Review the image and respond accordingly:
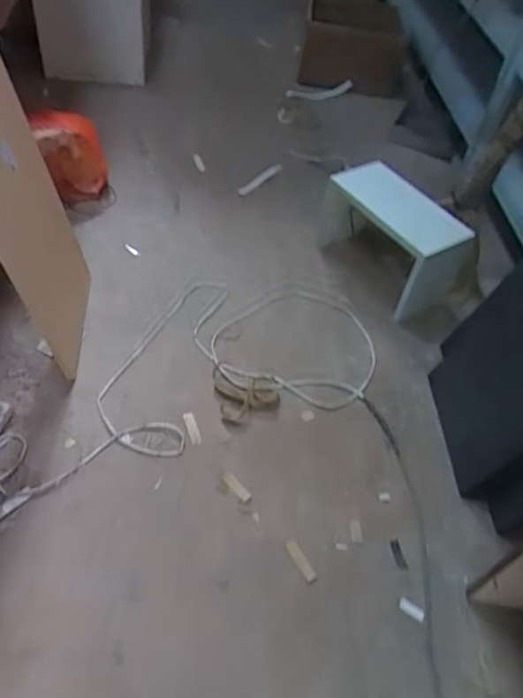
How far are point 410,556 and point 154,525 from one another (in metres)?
0.508

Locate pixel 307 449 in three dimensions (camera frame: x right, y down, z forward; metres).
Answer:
(0.102, 0.221, 1.229)

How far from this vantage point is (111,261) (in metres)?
1.545

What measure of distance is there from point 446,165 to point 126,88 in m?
1.271

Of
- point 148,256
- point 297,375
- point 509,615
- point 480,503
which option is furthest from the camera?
point 148,256

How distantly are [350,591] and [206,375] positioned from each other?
0.563 metres

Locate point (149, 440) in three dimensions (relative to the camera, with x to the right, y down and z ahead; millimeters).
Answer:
(-241, 198, 1205)

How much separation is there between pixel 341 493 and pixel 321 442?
0.128m

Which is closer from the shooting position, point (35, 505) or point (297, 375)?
point (35, 505)

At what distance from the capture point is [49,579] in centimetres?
103.5

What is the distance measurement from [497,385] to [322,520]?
1.598 feet

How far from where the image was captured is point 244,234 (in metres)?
1.685

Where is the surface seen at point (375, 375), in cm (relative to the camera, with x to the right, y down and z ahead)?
(27.5, 6.5, 134.8)

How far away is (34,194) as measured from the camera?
1131 millimetres

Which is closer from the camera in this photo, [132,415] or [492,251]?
[132,415]

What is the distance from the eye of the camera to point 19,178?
3.564ft

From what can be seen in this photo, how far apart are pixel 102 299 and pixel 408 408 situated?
80.7cm

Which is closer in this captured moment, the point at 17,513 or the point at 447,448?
the point at 17,513

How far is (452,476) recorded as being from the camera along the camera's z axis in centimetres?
120.8

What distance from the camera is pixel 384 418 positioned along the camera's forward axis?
1.291m

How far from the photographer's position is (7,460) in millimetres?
1134

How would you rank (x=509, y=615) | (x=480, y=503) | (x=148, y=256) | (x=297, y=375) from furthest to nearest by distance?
(x=148, y=256) → (x=297, y=375) → (x=480, y=503) → (x=509, y=615)

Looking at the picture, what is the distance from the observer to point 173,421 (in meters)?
1.236
